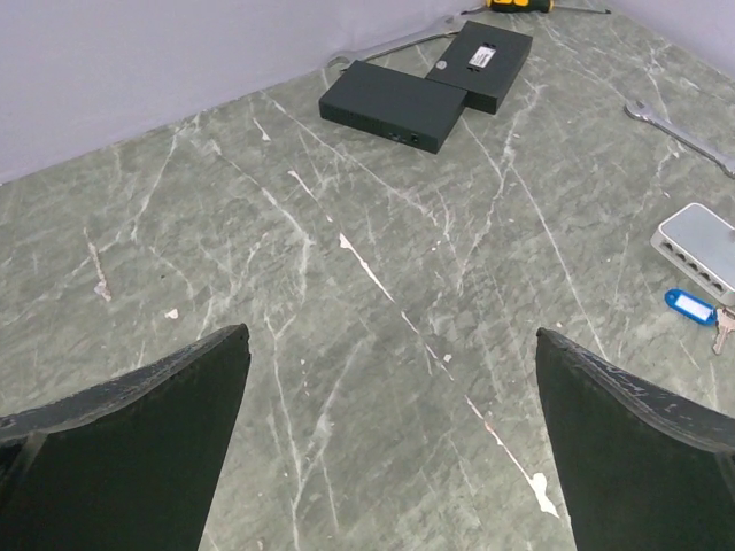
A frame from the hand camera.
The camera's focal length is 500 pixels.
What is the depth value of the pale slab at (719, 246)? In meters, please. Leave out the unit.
0.462
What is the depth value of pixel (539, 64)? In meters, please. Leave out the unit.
0.684
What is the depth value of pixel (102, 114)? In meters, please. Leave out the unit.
0.600
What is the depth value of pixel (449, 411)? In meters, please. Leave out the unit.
0.410
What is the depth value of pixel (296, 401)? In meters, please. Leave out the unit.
0.425
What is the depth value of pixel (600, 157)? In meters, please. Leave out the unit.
0.572
